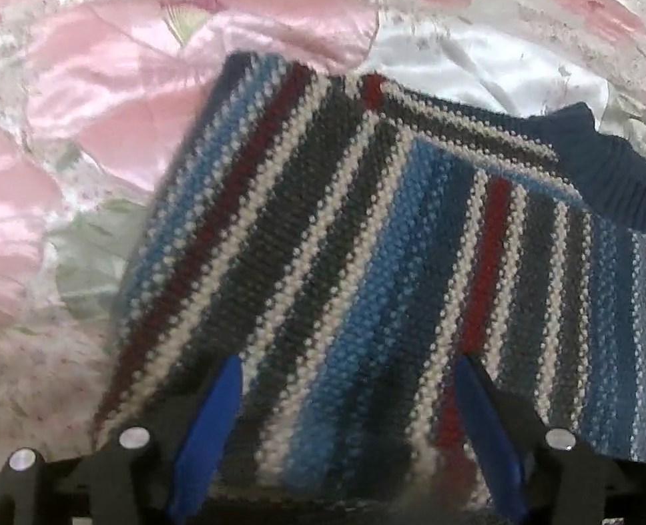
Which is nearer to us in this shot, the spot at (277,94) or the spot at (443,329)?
the spot at (443,329)
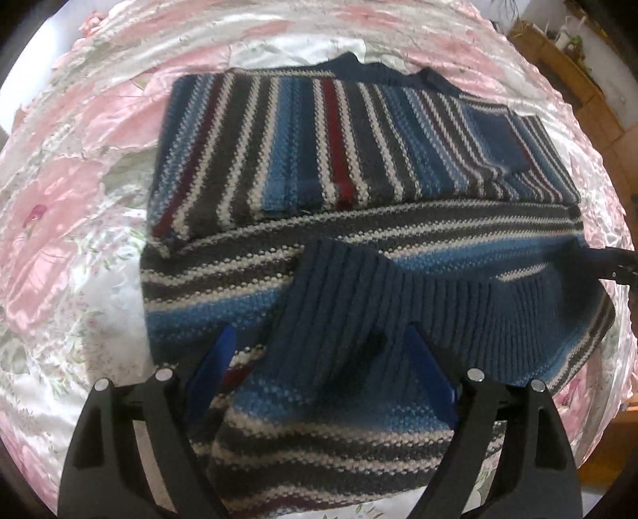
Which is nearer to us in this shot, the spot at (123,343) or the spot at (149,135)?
the spot at (123,343)
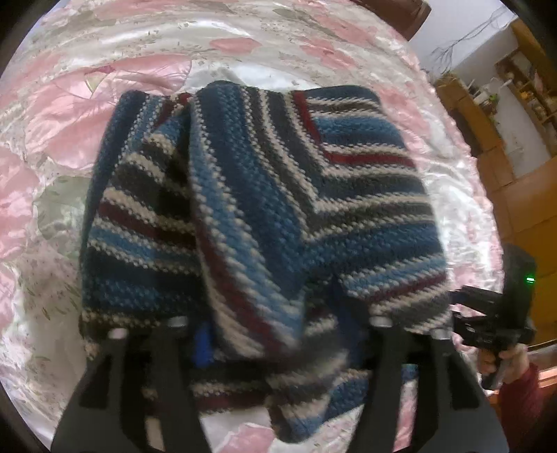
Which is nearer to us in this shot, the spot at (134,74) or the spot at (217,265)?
the spot at (217,265)
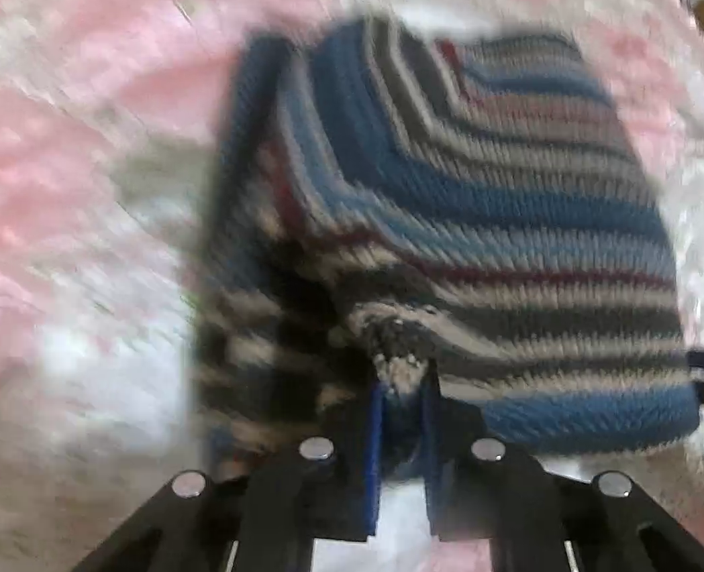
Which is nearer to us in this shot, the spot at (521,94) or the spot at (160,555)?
the spot at (160,555)
